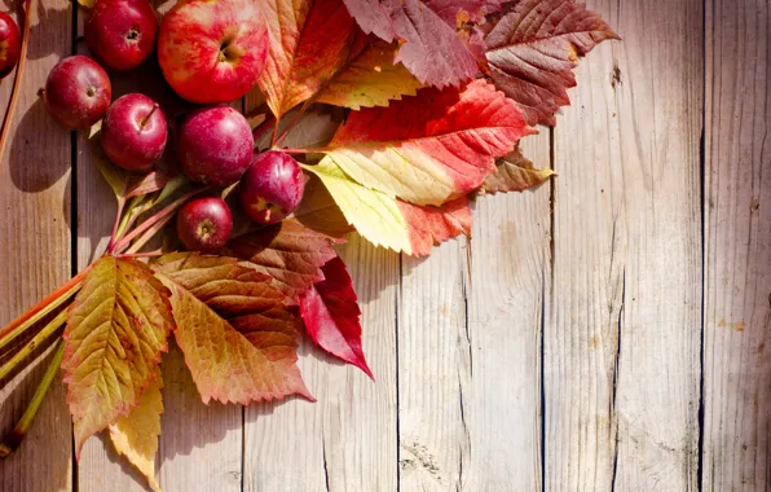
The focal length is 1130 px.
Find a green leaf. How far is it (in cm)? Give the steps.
Pixel: (114, 342)
Edge pixels: (78, 453), (135, 262)
Size in the image = √((135 − 78)² + (453 − 262)²) = 199 px
True size ≈ 9.1 cm
Depth = focal length × true size ÷ size in the image = 1130 × 9.1 ÷ 199 = 51.7 cm
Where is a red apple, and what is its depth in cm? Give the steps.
Pixel: (215, 145)
Edge pixels: (210, 184), (221, 106)
Size in the image = √((221 − 210)² + (184 − 106)²) = 79 px
True size ≈ 3.6 cm
Depth = focal length × true size ÷ size in the image = 1130 × 3.6 ÷ 79 = 51.5 cm
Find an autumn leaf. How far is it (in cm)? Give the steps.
Pixel: (428, 143)
Edge pixels: (325, 163), (524, 124)
Size in the image = √((524 − 325)² + (163 − 124)²) = 203 px
True size ≈ 9.9 cm
Depth = focal length × true size ÷ size in the image = 1130 × 9.9 ÷ 203 = 55.1 cm
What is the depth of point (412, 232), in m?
0.555
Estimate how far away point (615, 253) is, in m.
0.591
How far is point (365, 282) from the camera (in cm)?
57.1
